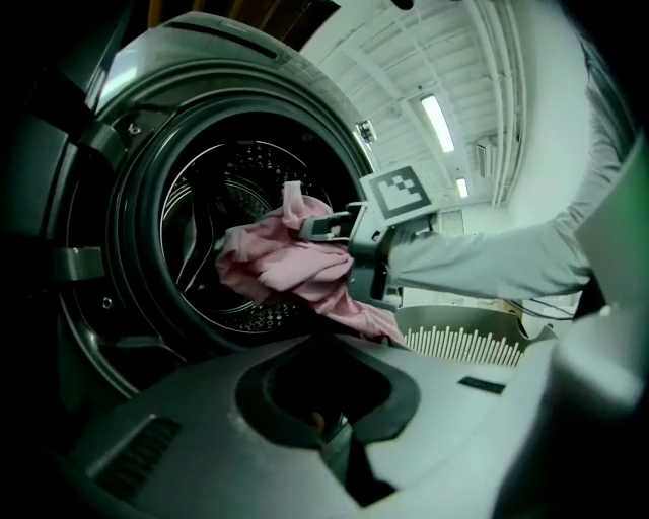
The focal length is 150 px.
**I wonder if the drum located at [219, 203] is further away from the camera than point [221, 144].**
yes

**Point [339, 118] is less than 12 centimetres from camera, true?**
no

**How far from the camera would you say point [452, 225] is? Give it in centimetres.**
403.2 centimetres

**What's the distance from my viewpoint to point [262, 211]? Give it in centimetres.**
59.0 centimetres

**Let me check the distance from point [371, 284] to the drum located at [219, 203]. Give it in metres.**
0.565 metres

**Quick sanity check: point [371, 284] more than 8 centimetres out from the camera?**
yes

